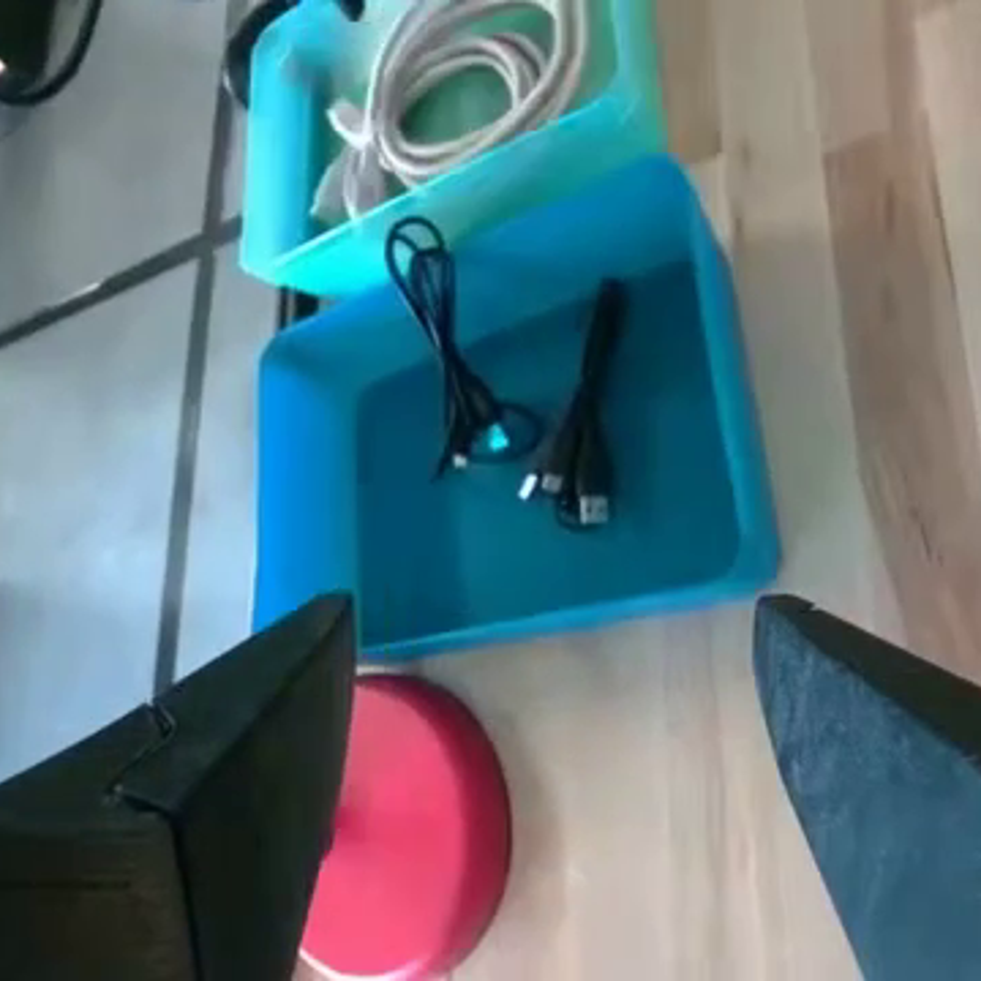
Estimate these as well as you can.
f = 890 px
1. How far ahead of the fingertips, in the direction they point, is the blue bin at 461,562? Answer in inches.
12.8 in
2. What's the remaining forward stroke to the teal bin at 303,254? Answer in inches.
16.6 in
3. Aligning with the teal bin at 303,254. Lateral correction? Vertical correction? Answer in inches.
left 4.4 in, then up 0.6 in
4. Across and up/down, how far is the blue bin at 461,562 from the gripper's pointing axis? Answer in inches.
left 0.8 in, then down 5.3 in
